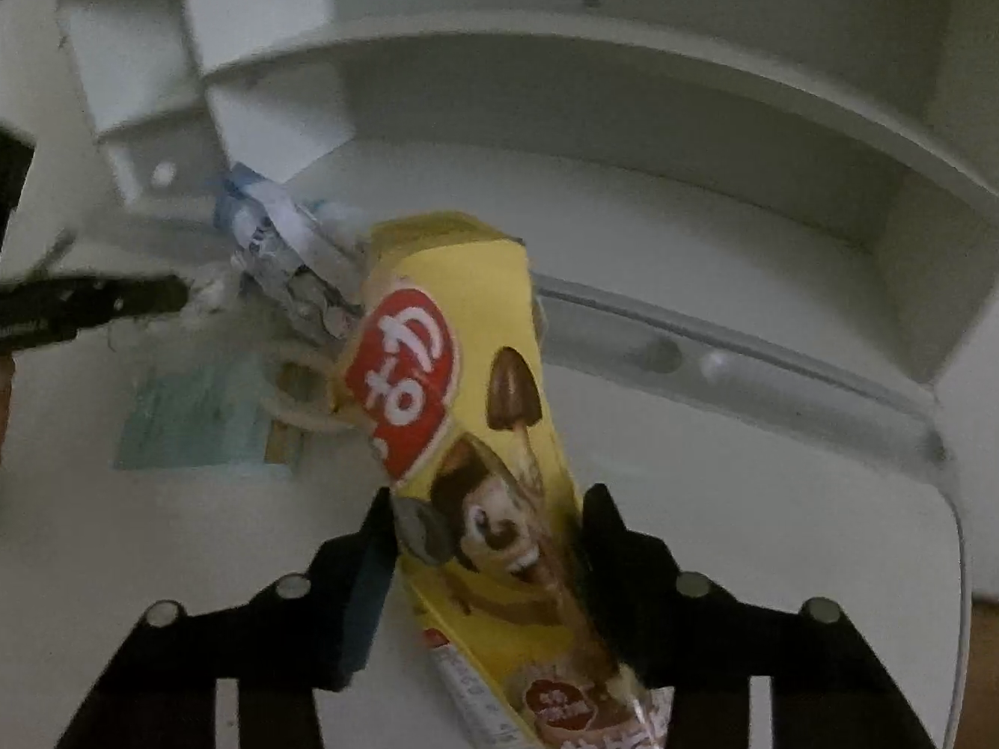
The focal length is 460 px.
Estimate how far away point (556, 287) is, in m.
0.25
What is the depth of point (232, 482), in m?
0.18
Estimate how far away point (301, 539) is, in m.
0.16
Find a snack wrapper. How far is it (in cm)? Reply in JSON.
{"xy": [443, 358], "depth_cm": 9.5}
